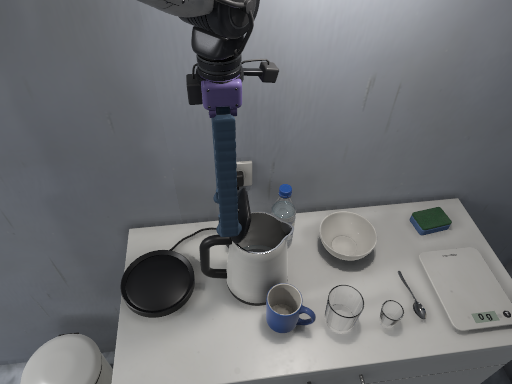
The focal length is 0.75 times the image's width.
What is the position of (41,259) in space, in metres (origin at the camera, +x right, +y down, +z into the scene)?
(-0.640, 0.201, 1.160)

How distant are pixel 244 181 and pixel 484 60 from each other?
0.619 m

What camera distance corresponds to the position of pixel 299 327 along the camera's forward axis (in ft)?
2.998

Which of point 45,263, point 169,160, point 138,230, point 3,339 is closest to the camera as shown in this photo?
point 169,160

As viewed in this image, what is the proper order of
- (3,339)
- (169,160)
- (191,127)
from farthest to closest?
(3,339)
(169,160)
(191,127)

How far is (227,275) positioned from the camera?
0.952m

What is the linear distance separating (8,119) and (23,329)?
978 millimetres

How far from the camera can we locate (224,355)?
867 mm

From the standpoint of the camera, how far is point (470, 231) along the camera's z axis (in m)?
1.118

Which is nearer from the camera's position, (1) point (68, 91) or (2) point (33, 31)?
(2) point (33, 31)

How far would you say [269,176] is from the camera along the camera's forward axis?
3.395 feet

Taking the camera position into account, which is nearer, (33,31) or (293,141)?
(33,31)

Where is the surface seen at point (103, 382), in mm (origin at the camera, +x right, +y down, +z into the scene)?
(-520, 650, 1328)

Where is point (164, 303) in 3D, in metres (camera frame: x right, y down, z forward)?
(-0.220, 0.267, 0.933)

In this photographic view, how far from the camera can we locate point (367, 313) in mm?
940

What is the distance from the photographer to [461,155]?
1075 mm

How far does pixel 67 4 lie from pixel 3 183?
490 mm

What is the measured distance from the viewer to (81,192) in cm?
98.7

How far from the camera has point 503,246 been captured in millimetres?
1470

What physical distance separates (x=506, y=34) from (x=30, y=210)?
1192 millimetres

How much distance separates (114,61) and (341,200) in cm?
71.3

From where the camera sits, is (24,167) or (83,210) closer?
(24,167)

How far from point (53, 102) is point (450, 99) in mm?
889
